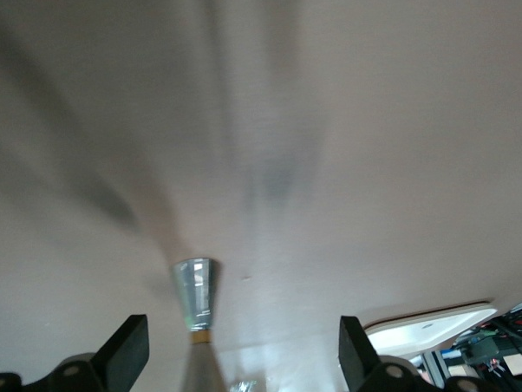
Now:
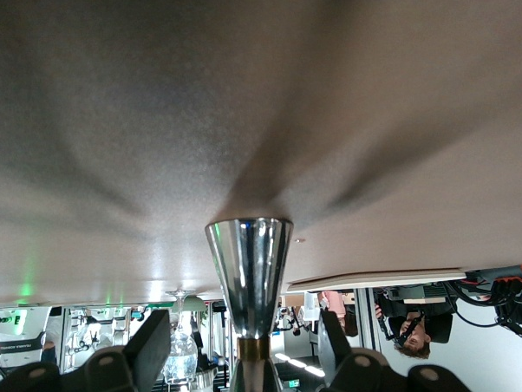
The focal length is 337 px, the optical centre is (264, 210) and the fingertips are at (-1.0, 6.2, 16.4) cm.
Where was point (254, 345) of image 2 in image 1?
[197, 337]
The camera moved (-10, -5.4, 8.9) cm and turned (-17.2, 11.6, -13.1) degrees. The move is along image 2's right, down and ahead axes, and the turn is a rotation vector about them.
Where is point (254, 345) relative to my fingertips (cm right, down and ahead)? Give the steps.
In image 1: (197, 337)
Lens distortion: small
Without the rotation = (197, 337) rotated by (17.2, -11.6, 13.1) degrees = (112, 209)
Parallax in x = 112 − 254 = -142 px
Pixels from centre = 112 − 264 = -152 px
Depth = (focal length × move right − pixels from centre × move ahead) ÷ parallax = (337 × (-10) − (-152) × 8.9) ÷ (-142) = (-3370 − (-1352.8)) ÷ (-142) = -2017.2 ÷ (-142) = 14.2 cm
Right of the camera = (x − centre x) × depth ÷ focal length = (254 − 264) × 14.2 ÷ 337 = -0.4 cm
Down from the camera = (y − centre y) × depth ÷ focal length = (345 − 210) × 14.2 ÷ 337 = 5.7 cm
Offset = (right, down, depth) − fingertips = (-0.4, 5.7, 14.2) − (-1.0, 6.2, 16.4) = (0.6, -0.5, -2.2) cm
Between the fingers? yes
